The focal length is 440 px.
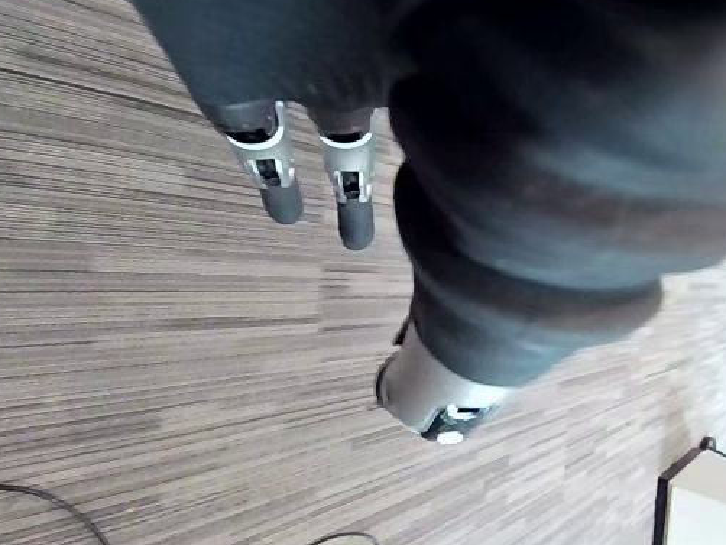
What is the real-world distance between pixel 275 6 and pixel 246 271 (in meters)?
0.60

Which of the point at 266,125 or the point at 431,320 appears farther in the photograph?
the point at 266,125

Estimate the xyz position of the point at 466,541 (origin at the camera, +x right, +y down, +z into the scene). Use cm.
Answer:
(24.3, 63.1, 97.3)

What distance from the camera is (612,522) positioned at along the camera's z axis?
4.851ft

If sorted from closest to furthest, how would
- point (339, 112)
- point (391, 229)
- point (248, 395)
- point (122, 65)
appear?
point (339, 112), point (122, 65), point (248, 395), point (391, 229)

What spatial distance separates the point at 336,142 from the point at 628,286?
0.12m

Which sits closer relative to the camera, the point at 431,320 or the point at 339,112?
the point at 431,320

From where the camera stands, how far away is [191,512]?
62.1 centimetres

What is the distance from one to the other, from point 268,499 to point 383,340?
31.6 cm

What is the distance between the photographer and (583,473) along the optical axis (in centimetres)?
131.4

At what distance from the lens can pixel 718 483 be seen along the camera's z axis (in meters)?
1.76

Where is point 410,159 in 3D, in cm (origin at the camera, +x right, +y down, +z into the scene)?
(0.7, -1.7, 6.8)

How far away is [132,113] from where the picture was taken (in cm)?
56.7

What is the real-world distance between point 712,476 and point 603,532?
2.633 ft

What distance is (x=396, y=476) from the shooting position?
0.84 metres

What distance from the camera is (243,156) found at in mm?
150

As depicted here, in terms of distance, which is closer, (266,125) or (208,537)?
(266,125)

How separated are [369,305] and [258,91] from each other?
69.3 cm

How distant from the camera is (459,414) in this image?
0.332ft

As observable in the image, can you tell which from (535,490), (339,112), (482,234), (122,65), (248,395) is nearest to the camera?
(482,234)

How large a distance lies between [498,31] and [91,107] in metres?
0.61

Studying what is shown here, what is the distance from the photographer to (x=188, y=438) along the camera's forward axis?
615 millimetres

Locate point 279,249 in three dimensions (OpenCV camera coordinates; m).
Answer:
(-0.122, -0.032, 0.679)
